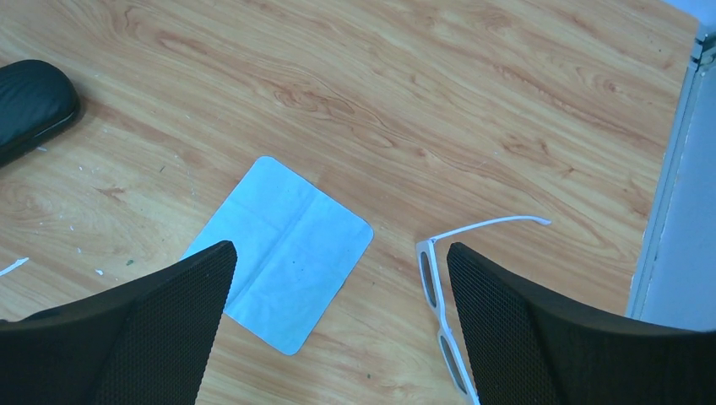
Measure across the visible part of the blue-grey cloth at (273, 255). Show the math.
Actual span ~ 13.9 cm
Edges: (231, 317), (318, 191)
Apparent span = sqrt((318 - 231)**2 + (317 - 191)**2) = 153 px
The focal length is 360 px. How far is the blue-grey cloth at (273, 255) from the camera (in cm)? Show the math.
Distance = focal length * actual span / apparent span = 360 * 13.9 / 153 = 32.7 cm
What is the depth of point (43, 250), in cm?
31.0
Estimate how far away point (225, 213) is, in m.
0.337
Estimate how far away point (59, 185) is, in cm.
32.2
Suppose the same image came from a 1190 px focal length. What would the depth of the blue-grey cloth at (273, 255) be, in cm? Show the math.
Distance = focal length * actual span / apparent span = 1190 * 13.9 / 153 = 108.1 cm
